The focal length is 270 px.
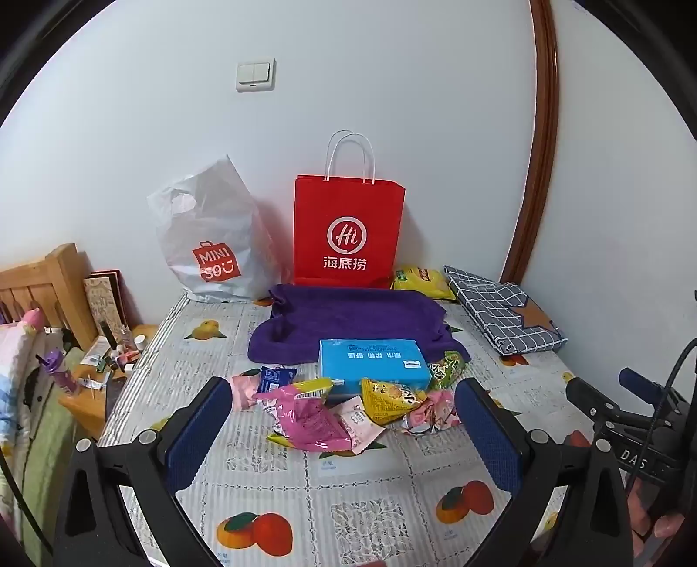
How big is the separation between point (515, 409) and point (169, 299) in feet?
2.99

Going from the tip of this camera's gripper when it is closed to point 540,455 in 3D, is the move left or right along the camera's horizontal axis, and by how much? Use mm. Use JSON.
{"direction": "right", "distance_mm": 58}

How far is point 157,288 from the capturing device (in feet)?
2.21

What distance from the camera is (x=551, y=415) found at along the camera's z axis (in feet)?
1.09

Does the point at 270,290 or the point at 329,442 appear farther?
the point at 270,290

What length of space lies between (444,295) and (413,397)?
421mm

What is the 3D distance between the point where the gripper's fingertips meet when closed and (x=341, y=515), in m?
0.22

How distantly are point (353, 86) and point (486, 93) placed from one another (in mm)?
366

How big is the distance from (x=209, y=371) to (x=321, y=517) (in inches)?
11.25

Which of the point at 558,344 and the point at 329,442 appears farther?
the point at 558,344

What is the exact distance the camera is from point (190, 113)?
1.432 feet

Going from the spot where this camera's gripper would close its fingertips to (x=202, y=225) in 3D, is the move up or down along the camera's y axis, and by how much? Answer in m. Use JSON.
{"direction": "up", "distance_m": 0.181}

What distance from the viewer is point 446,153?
57.5 centimetres

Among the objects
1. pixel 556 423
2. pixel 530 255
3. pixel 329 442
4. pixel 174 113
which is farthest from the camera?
pixel 530 255

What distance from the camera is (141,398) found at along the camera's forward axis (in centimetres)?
31.0

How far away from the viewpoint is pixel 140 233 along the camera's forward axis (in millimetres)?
576

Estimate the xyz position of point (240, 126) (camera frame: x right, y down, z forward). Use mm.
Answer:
(-237, -403, 484)

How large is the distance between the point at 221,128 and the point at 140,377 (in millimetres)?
547

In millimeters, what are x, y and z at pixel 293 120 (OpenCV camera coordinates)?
(-113, -411, 497)

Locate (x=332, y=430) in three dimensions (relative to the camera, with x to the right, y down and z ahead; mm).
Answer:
(-13, 152, 295)

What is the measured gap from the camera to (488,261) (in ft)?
2.53

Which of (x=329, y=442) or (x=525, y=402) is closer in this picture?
(x=329, y=442)

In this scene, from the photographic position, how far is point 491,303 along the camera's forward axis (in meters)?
0.65

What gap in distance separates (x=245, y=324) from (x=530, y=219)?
0.84m

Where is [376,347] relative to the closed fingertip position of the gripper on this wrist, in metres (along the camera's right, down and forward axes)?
(0.048, 0.032, 0.264)

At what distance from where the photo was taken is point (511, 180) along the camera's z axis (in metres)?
0.62

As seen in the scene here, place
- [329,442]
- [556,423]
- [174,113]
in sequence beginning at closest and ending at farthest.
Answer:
[329,442] → [556,423] → [174,113]
